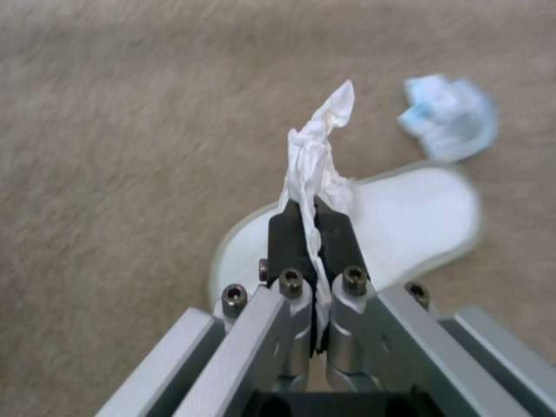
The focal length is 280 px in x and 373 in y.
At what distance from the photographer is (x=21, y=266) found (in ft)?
0.92

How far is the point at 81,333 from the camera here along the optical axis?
26.1 cm

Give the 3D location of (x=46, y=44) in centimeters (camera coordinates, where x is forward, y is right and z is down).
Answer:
(41.6, -34.4, -18.1)

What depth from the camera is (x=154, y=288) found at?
0.28 meters

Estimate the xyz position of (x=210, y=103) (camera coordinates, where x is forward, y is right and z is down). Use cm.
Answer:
(39.5, -9.6, -10.9)

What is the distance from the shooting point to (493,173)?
36.5 cm

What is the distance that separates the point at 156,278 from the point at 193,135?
15.0 centimetres

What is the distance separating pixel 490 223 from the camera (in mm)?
331

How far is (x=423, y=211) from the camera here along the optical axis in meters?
0.30

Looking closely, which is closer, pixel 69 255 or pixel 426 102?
pixel 69 255

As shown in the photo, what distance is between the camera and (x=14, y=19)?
0.44 metres

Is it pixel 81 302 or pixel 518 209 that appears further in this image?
pixel 518 209

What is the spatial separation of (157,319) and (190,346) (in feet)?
0.75

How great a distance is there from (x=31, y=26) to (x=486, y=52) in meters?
0.74

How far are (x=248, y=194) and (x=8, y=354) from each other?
24.7 cm

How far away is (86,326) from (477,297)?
388 mm

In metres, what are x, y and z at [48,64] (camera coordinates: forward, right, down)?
(0.396, -0.326, -0.151)

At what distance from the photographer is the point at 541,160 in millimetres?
377

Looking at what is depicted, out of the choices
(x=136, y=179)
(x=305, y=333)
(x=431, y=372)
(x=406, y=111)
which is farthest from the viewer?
(x=406, y=111)

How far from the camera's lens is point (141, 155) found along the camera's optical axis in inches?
13.73

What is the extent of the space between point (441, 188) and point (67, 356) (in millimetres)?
398

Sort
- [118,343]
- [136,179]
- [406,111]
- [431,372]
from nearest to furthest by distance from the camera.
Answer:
[431,372] < [118,343] < [136,179] < [406,111]
